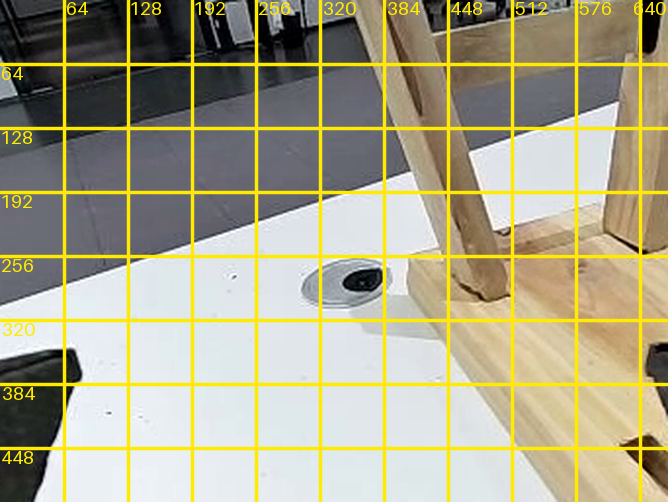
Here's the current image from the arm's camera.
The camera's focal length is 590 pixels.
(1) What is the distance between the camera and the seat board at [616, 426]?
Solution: The seat board at [616, 426] sits about 21.0 centimeters away.
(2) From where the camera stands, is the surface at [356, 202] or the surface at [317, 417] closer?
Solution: The surface at [317, 417], it seems.
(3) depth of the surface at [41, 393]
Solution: The camera is 9.0 centimeters from the surface at [41, 393].
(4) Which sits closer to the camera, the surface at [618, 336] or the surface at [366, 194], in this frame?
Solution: The surface at [618, 336] is closer to the camera.
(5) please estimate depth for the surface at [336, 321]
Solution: 37.0 centimeters or so.
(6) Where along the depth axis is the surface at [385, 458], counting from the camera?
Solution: About 25.2 centimeters.
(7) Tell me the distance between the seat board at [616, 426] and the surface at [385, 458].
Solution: That's roughly 9.9 centimeters.
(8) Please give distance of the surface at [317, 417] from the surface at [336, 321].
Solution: approx 9.0 centimeters
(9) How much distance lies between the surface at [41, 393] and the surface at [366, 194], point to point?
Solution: That's roughly 46.6 centimeters.
